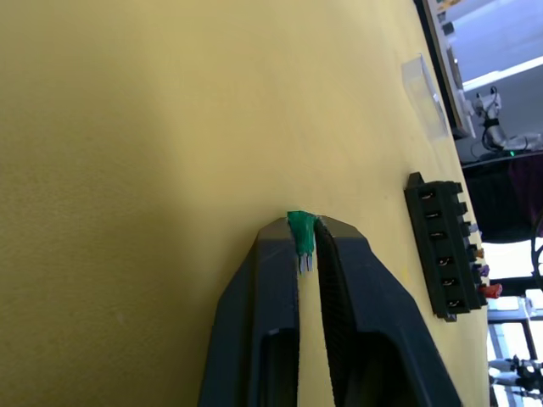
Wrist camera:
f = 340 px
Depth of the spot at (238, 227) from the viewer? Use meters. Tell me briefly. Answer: The distance from the camera to the spot at (238, 227) is 0.090 m.
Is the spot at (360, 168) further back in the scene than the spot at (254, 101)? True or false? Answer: true
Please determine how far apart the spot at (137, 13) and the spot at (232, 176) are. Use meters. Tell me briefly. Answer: distance from the spot at (137, 13) to the spot at (232, 176) is roughly 0.046 m
